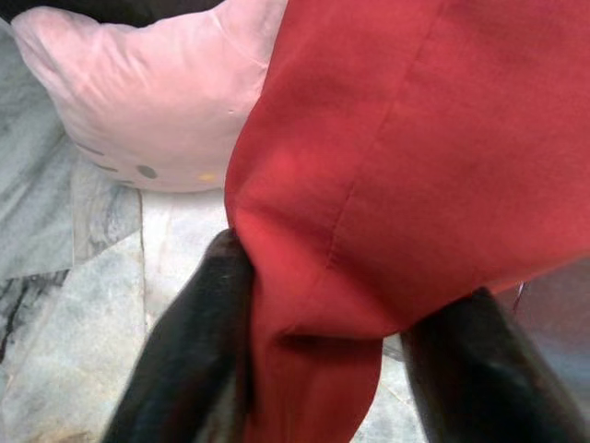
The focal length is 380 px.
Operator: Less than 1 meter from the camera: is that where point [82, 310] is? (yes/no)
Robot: yes
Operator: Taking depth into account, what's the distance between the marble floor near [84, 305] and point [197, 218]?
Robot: about 0.263 meters
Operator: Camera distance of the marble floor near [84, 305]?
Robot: about 0.695 meters
